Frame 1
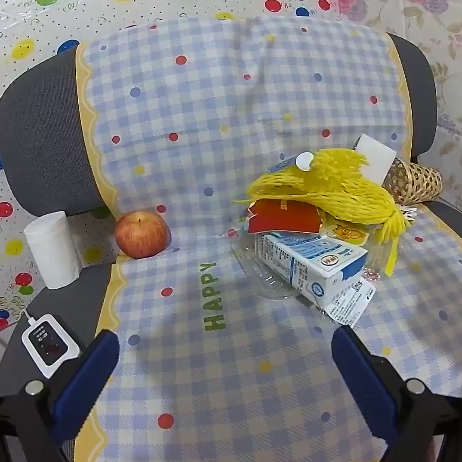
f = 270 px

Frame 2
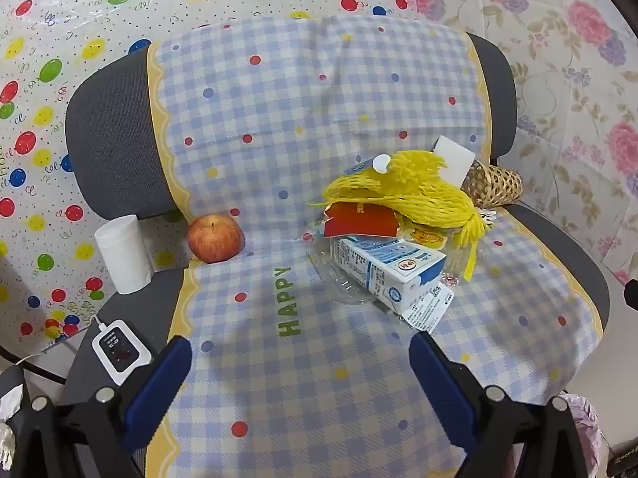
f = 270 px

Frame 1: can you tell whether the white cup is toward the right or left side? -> Left
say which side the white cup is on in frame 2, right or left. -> Left
